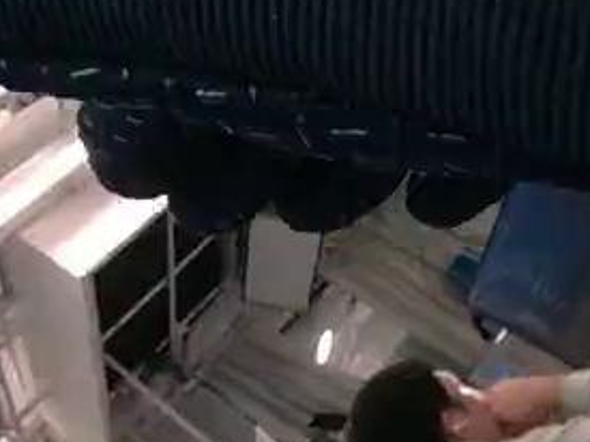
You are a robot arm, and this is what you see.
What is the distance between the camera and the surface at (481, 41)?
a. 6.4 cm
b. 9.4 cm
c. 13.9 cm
a. 6.4 cm
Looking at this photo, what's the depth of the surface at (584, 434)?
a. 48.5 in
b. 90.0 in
a. 48.5 in
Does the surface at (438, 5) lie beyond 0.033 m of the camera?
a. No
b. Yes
b. Yes
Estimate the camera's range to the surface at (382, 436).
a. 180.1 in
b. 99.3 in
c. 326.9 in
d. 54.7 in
d. 54.7 in
